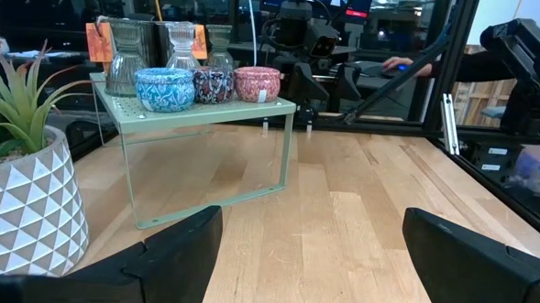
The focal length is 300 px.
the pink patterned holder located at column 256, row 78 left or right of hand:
left
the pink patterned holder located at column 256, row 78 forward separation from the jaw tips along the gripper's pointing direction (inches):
12
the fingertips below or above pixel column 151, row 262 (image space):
above
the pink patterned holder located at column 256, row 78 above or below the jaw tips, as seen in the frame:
above
